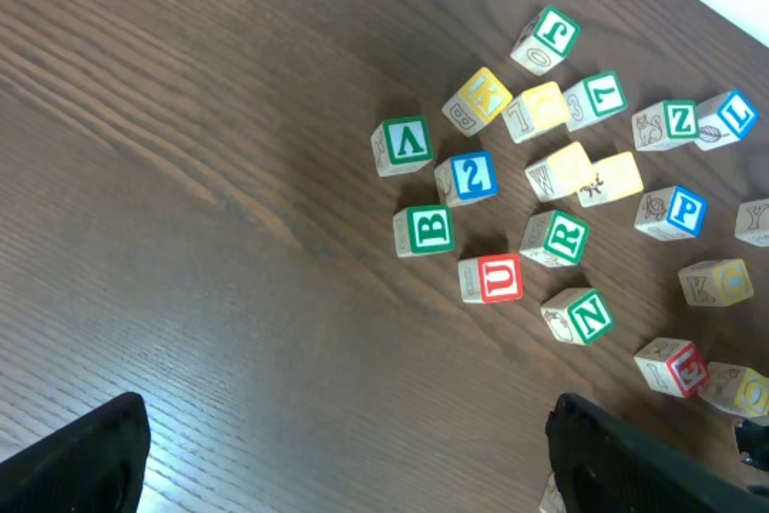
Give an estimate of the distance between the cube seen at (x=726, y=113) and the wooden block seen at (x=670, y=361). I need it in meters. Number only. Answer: 0.196
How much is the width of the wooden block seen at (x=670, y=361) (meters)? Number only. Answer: 0.041
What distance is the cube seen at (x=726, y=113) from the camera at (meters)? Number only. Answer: 0.351
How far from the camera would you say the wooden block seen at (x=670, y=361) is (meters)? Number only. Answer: 0.324
